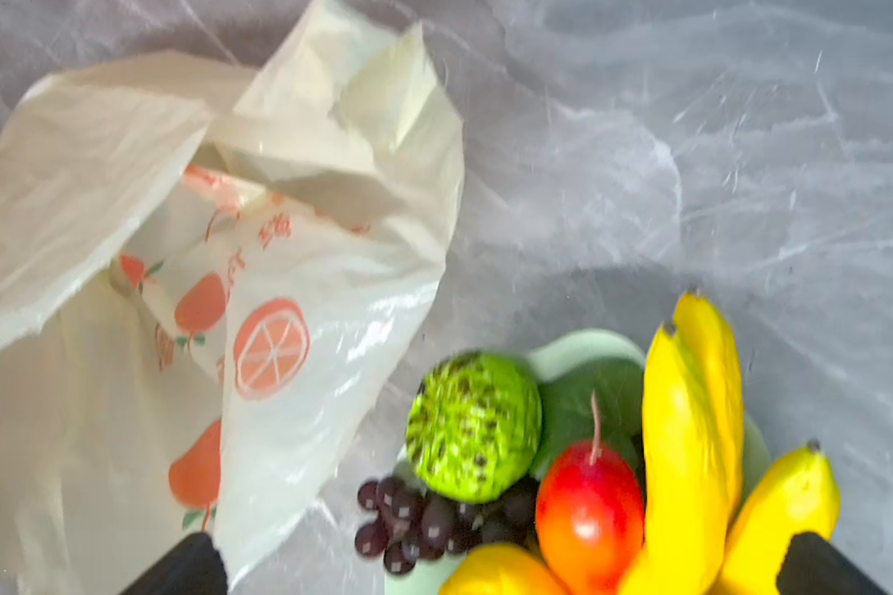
Mirror this picture across its vertical midline: is the pale green dish at (590, 345) now left or right of centre? Answer: Left.
Scanning this image left to right, as in English, would you reach the pale green dish at (590, 345) after or before the centre? Answer: After.
